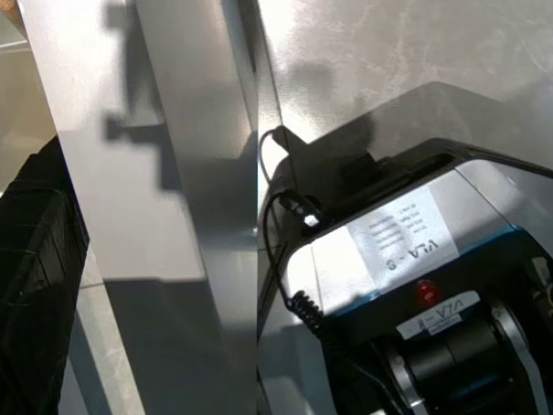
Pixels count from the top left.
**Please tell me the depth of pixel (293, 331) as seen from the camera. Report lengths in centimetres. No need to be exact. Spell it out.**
sixty-nine centimetres

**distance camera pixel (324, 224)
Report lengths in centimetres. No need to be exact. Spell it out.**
sixty-seven centimetres

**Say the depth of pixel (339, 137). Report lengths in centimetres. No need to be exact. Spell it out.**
eighty-five centimetres

